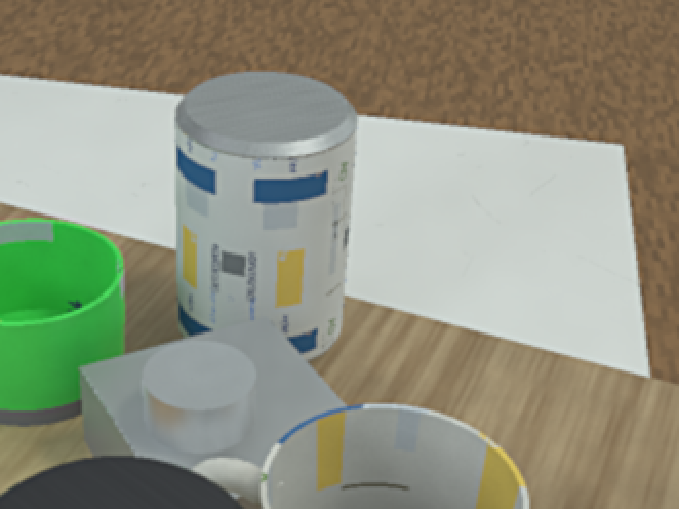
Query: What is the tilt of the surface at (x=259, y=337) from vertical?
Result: 90°
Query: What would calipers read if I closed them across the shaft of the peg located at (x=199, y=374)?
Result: 0.040 m
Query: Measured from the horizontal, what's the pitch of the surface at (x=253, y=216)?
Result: 90°
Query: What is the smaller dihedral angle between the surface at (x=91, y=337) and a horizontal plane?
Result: 89°
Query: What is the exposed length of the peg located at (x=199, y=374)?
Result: 0.020 m
